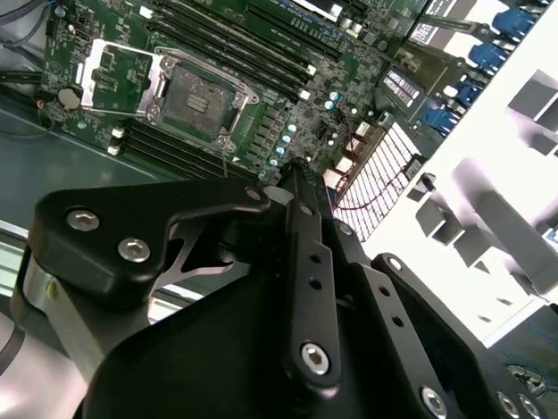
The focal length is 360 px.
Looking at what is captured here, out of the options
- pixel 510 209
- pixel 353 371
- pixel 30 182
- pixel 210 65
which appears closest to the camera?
pixel 353 371

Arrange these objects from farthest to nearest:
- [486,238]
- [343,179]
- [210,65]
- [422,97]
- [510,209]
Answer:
[486,238] > [510,209] > [343,179] > [210,65] > [422,97]

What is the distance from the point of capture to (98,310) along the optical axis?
0.231ft

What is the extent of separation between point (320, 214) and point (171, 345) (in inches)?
2.96

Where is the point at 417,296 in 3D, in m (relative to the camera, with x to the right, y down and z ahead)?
(0.043, 0.027, 0.109)

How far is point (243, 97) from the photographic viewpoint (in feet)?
1.090

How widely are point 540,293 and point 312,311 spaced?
30.7 centimetres

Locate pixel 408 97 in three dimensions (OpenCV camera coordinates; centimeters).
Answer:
(9.2, -7.9, 25.0)

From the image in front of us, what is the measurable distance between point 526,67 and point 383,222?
110 mm

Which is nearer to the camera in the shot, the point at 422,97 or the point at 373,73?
the point at 422,97

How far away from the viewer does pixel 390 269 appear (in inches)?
4.60

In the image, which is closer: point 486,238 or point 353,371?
point 353,371

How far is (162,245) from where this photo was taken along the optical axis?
79mm

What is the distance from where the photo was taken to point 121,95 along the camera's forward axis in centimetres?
34.0

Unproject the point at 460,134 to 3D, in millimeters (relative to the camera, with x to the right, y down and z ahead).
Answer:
(100, -42, 195)

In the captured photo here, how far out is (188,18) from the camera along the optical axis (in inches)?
11.79

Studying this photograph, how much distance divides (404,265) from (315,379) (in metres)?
0.074

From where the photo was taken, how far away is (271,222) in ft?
0.381

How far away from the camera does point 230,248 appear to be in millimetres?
111

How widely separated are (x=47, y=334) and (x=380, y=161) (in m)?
0.264

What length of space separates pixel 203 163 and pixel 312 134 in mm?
118

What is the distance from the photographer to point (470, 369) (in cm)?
8.7

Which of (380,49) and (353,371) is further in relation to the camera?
(380,49)
